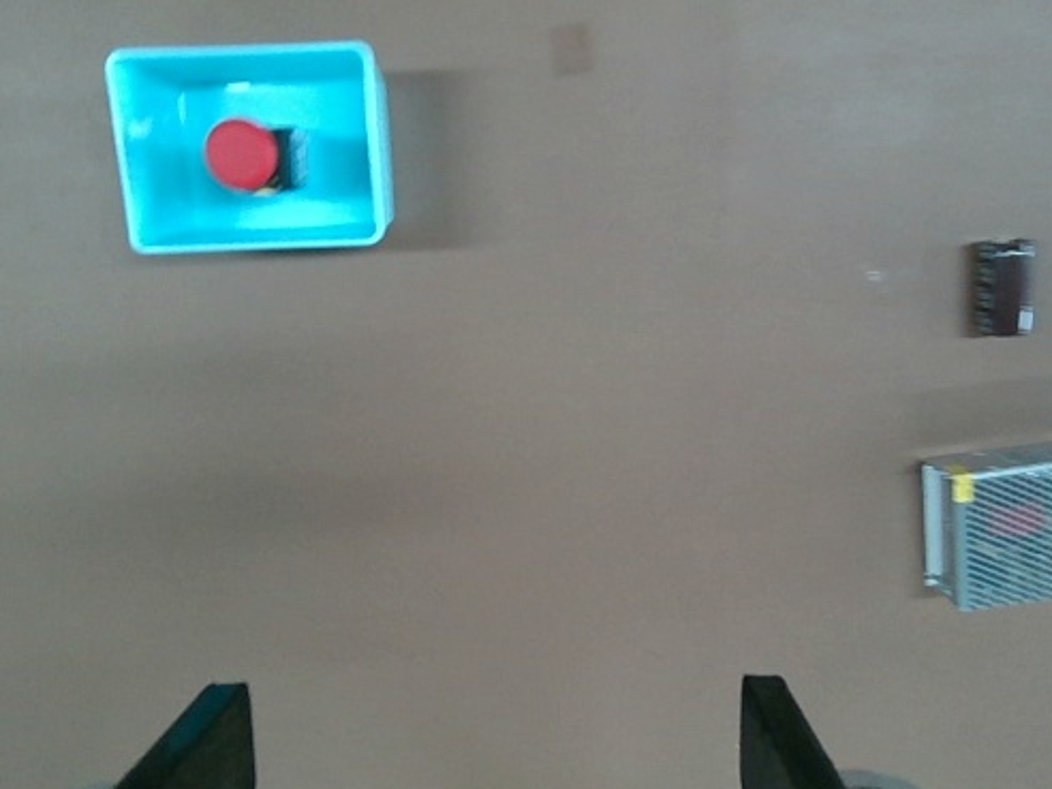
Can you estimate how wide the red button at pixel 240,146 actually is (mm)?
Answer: 39
